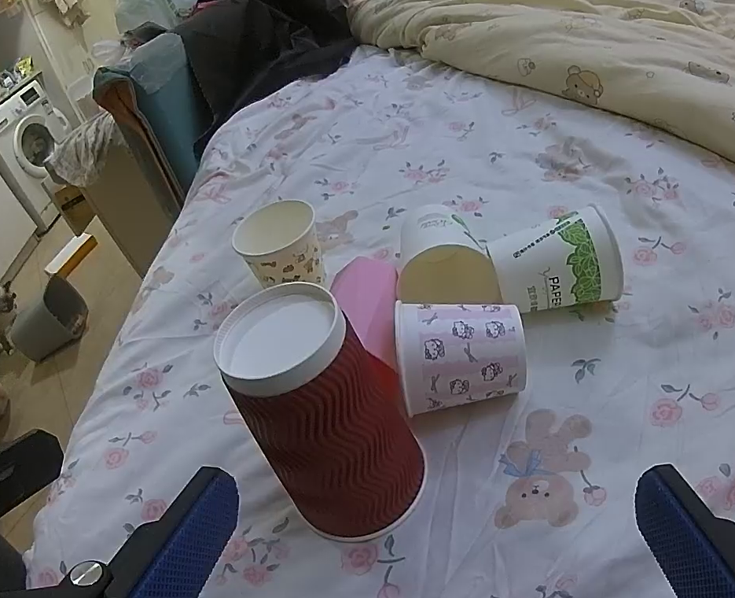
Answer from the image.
Could you estimate how far the green-printed cup near (559, 270) is from the camera? (Unit: cm) Round it. 29 cm
How far does the camera sit from the spot at (526, 50)? (Unit: cm) Round it. 57 cm
Find a red ribbed paper cup and give the pixel. (331, 431)
Which of the spot at (111, 17) or the spot at (136, 372) is the shorter distance from the camera? the spot at (136, 372)
Is there a pink kitty-print cup in this image? Answer yes or no. yes
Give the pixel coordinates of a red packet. No red packet in view, so I can't say.
